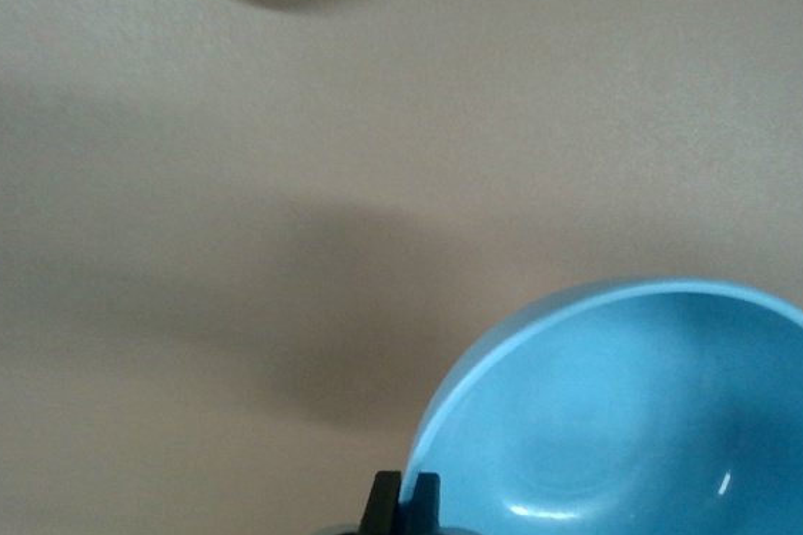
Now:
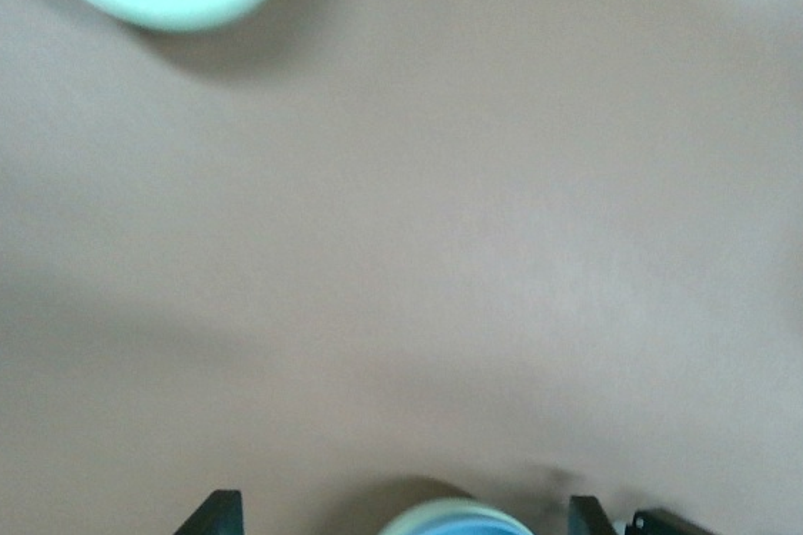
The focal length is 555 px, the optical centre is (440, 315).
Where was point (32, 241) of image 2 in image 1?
[173, 235]
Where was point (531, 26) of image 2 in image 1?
out of view
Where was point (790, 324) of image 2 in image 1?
out of view
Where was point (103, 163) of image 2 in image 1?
[218, 139]
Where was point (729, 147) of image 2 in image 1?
out of view
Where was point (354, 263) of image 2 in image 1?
[494, 197]
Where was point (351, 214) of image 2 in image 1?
[483, 142]
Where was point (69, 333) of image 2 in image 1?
[226, 318]
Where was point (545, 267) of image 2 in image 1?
[722, 161]
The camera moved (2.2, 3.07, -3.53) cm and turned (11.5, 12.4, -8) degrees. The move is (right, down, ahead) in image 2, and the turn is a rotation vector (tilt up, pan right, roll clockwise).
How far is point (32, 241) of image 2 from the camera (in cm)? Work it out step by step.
In image 1: (173, 235)
Lens distortion: small
Corrected for the turn = (173, 235) rotated by (-11.5, -12.4, 8) degrees = (20, 294)
Shift in y = 294 − 241 = 53 px
Pixels from centre = 294 − 315 = -21 px
Depth = (focal length × move down − pixels from centre × move ahead) / shift = (555 × 3.07 − (-21) × (-3.53)) / 53 = (1703.85 − 74.13) / 53 = 1629.72 / 53 = 30.7 cm
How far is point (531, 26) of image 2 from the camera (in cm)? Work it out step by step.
In image 1: out of view, so can't triangulate
Depth ≈ 36.4 cm
